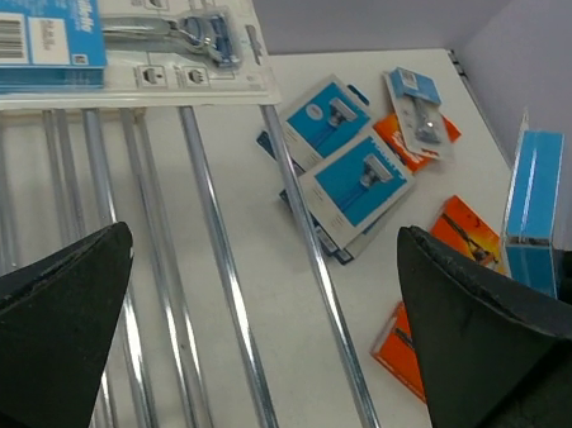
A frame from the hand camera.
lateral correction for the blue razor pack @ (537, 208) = right
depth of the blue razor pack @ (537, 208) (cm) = 26.5
